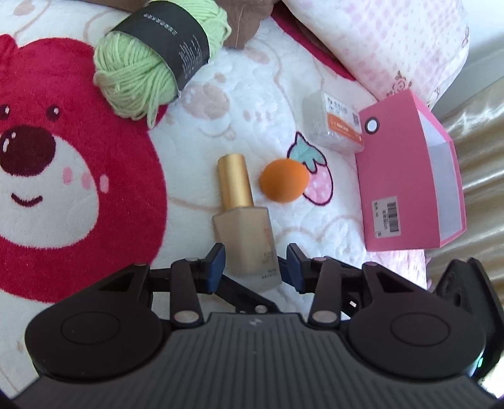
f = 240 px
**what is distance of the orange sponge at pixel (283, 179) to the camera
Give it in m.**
~0.196 metres

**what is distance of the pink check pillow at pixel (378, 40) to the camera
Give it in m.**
~0.270 metres

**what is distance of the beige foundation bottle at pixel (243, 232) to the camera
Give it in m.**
~0.152 metres

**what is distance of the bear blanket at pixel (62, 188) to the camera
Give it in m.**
~0.120 metres

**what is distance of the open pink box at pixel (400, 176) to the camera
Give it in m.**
~0.248 metres

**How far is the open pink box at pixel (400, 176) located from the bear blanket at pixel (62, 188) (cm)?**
~33.5 centimetres

